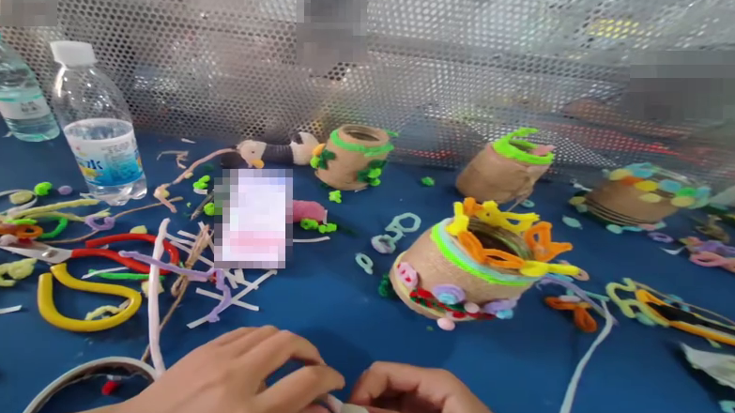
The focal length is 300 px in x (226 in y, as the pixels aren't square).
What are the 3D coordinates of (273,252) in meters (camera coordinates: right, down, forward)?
(-0.107, 0.071, 0.335)

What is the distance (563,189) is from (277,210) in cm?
59.9

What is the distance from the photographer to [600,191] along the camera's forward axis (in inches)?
24.64

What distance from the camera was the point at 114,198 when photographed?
1.090ft

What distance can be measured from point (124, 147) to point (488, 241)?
39.5 centimetres

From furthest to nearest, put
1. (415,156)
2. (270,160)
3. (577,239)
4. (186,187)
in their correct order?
(415,156) → (577,239) → (270,160) → (186,187)

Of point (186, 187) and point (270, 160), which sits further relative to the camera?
point (270, 160)

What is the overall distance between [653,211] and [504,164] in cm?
25.2

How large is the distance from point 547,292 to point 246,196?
15.04 inches

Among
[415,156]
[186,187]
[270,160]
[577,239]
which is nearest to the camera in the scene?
[186,187]

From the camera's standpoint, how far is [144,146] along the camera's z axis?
41.9cm

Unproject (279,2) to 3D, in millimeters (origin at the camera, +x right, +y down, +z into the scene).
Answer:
(-2016, -6513, 6274)

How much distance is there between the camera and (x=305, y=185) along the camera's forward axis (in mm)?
470

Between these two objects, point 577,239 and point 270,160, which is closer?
point 270,160

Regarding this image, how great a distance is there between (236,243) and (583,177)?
762mm

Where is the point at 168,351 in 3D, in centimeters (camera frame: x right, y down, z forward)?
(-15.5, 15.4, 21.8)

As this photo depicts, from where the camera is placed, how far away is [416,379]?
22.6cm

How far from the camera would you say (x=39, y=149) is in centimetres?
34.4

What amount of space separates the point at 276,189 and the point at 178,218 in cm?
13.5

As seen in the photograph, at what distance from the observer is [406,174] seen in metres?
0.590

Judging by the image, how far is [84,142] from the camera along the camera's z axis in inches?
8.91

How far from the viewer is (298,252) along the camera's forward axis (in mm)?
362

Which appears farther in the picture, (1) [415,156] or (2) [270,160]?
(1) [415,156]
